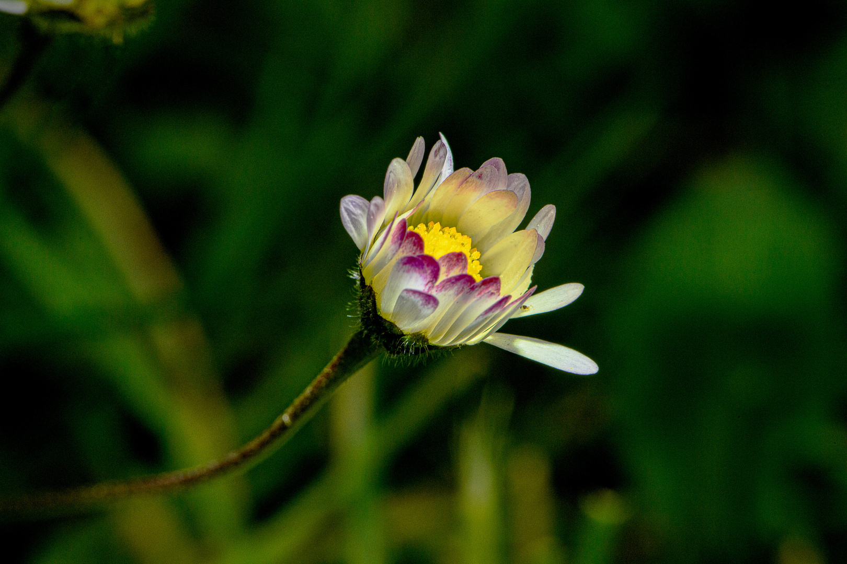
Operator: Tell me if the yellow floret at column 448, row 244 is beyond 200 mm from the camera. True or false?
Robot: false
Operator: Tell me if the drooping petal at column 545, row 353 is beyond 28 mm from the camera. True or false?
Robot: true
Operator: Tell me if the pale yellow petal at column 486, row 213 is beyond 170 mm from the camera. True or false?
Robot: false
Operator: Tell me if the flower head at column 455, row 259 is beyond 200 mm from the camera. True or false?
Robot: false
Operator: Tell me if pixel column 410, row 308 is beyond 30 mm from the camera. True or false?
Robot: true
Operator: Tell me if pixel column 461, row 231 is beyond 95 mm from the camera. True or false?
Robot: false
